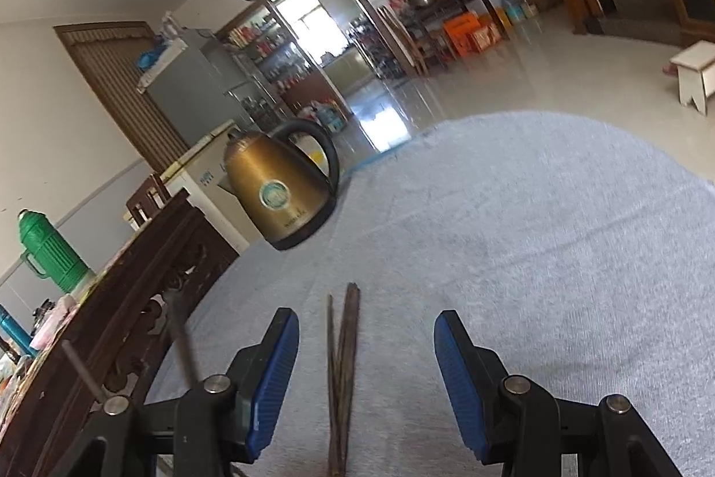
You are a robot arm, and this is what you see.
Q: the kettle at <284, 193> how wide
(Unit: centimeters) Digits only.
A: 19.9
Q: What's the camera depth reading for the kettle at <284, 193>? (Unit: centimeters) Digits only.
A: 59.6
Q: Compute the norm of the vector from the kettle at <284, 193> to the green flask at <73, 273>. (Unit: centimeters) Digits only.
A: 80.8
